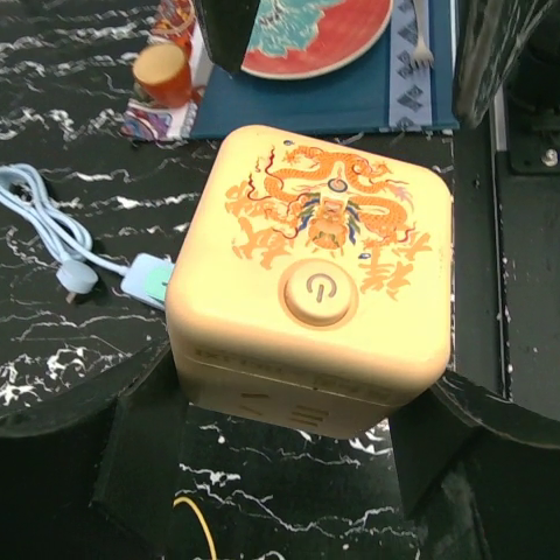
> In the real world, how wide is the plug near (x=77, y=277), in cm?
About 3.2 centimetres, judging by the image.
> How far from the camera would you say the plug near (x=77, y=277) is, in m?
Approximately 0.458 metres.
